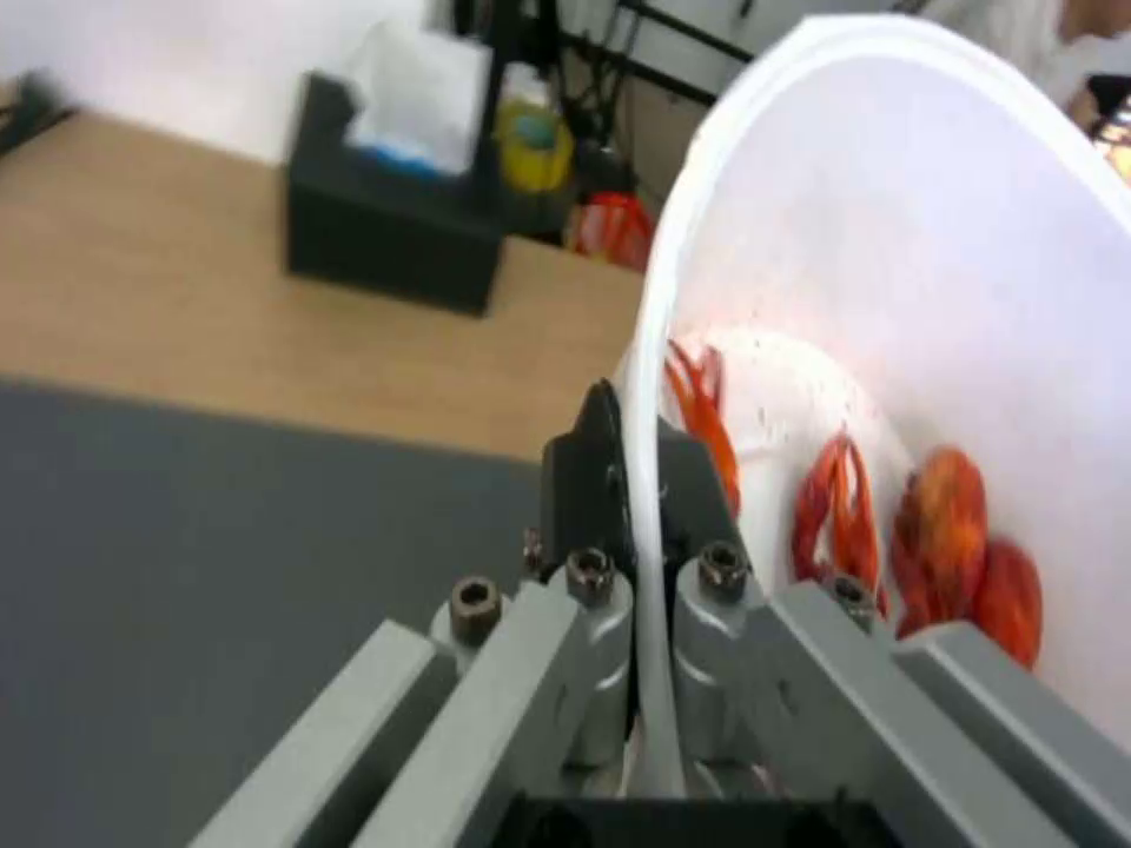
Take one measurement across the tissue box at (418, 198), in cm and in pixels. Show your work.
Real span ≈ 19.1 cm
Opposite edges: (286, 168), (502, 217)
Span in pixels = √((502 - 286)² + (217 - 168)²) = 221 px
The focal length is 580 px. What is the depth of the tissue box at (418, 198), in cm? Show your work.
Depth = focal length × real span / span in pixels = 580 × 19.1 / 221 = 50.1 cm
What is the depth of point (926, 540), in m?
0.20
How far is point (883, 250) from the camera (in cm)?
20.6
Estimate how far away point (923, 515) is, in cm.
20.3
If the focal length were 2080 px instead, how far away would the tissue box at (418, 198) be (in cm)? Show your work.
Depth = focal length × real span / span in pixels = 2080 × 19.1 / 221 = 179.8 cm
